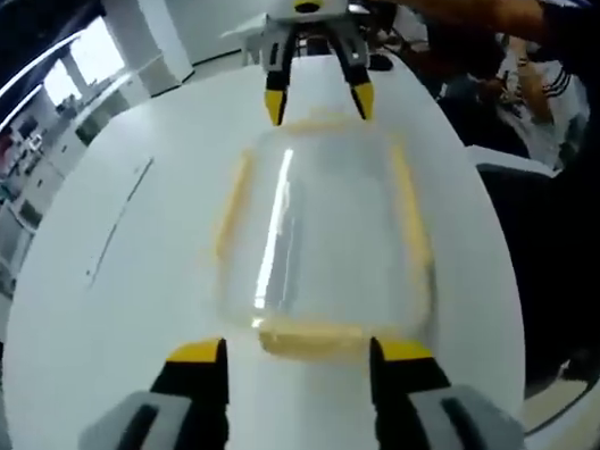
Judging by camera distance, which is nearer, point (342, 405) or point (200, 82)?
point (342, 405)

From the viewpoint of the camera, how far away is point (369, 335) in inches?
7.17

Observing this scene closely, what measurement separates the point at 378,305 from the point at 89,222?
0.48m

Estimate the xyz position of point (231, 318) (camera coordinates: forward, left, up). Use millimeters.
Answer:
(206, 64, -88)

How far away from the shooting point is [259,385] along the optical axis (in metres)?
0.17

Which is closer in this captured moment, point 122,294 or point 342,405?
point 342,405

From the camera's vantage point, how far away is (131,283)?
24.0 centimetres

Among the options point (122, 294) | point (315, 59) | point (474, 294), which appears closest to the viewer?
point (474, 294)

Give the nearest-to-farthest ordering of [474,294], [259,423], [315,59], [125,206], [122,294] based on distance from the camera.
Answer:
[259,423] < [474,294] < [122,294] < [125,206] < [315,59]

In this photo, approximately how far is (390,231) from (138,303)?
29.5cm

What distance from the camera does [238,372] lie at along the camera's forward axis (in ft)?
0.59

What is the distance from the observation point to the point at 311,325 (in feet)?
0.64

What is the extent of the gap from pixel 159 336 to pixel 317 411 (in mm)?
176

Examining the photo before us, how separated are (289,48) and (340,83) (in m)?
0.23

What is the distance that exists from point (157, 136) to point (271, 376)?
18.24 inches

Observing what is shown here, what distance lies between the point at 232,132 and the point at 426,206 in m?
0.30

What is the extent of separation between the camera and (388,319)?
0.611 feet

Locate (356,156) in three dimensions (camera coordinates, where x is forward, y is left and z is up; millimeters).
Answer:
(284, -70, 86)

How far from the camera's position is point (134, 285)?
0.779 ft

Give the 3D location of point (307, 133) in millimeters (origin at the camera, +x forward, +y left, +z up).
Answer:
(318, -11, 128)

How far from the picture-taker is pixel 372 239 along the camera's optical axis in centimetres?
22.7

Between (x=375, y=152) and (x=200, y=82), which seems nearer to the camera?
(x=375, y=152)

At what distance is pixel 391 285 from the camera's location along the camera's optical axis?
0.659ft
